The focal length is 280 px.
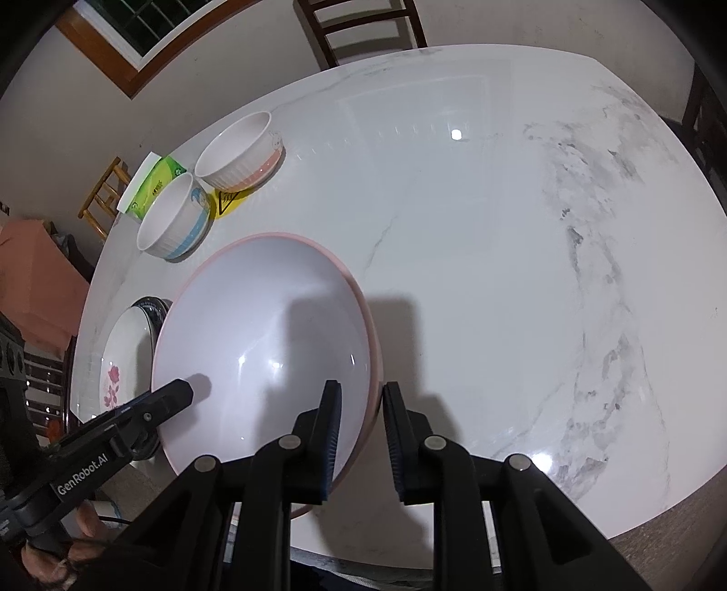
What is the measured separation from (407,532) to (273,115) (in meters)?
0.57

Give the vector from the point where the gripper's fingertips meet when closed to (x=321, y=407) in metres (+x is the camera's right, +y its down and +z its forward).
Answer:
(-0.015, -0.003, -0.032)

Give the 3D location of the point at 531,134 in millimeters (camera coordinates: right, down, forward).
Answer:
(178, -185, 201)

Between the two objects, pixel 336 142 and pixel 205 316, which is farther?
pixel 336 142

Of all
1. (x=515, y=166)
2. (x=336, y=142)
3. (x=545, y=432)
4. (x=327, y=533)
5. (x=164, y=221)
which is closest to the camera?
(x=545, y=432)

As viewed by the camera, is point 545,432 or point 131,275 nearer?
point 545,432

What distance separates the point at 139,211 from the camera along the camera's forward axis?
369 millimetres

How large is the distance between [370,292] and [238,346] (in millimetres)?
104

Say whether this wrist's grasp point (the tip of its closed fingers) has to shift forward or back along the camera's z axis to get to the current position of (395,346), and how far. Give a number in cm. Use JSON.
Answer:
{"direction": "forward", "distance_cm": 5.6}

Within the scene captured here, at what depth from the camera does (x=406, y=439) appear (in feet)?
0.27

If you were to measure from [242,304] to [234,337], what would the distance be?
0.03m

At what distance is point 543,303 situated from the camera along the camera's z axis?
6.25 inches

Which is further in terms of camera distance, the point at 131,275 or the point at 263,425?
the point at 131,275

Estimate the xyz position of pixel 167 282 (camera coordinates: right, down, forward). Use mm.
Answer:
(-256, -42, 308)

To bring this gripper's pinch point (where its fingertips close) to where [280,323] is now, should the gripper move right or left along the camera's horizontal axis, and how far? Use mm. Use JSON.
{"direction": "left", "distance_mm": 55}

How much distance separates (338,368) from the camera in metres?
0.17

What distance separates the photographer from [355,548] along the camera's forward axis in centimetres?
14.6

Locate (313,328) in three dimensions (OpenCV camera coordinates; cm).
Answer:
(-3.0, 0.9, 17.9)

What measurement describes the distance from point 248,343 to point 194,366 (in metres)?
0.04

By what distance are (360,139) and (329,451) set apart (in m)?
0.30

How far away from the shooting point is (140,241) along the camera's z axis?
272 mm

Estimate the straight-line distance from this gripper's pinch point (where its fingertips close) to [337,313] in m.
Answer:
0.05

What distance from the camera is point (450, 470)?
2.47 inches

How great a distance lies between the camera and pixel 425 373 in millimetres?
173

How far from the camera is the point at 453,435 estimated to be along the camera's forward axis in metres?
0.15

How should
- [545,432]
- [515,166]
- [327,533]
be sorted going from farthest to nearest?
[515,166], [327,533], [545,432]

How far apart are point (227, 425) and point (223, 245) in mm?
202
